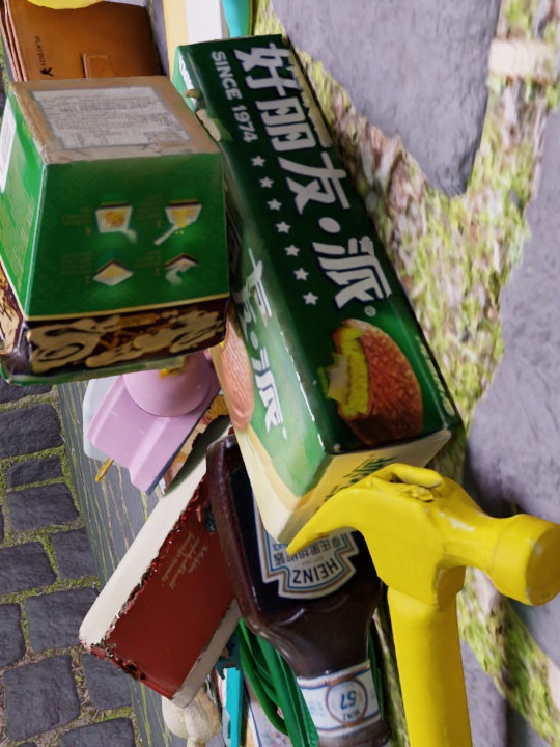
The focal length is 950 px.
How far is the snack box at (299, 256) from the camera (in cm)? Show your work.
Edges: (180, 44), (364, 478)
True span ≈ 23.8 cm
Span in the image = √((364 - 180)² + (478 - 44)²) = 471 px
Distance = focal length · true span / span in the image = 950 · 23.8 / 471 = 48.0 cm
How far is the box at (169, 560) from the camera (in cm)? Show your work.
Edges: (228, 418), (88, 651)
True span ≈ 16.6 cm
Span in the image = √((228 - 88)² + (651 - 418)²) = 272 px
Distance = focal length · true span / span in the image = 950 · 16.6 / 272 = 58.0 cm
